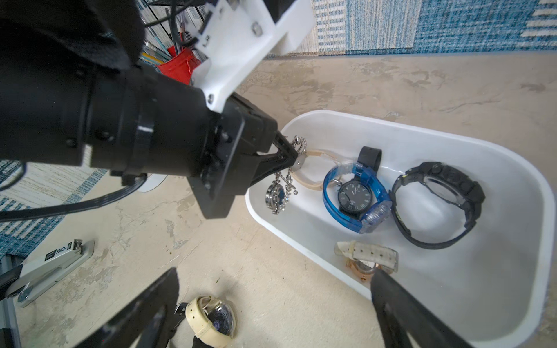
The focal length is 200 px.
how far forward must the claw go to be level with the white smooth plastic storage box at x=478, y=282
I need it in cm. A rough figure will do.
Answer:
6 cm
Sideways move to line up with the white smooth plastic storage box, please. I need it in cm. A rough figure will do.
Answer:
19 cm to the right
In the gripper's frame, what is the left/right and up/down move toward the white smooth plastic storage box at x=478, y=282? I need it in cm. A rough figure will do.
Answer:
19 cm to the right; 8 cm down
